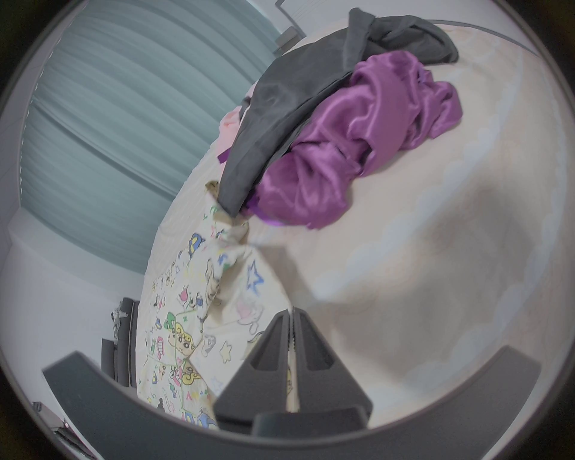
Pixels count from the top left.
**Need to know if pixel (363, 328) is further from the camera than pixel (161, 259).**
nope

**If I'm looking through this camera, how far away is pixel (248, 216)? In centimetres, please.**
18.9 centimetres

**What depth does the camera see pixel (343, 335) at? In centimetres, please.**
7.9 centimetres

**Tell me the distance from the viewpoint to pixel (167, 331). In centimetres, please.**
22.2 centimetres

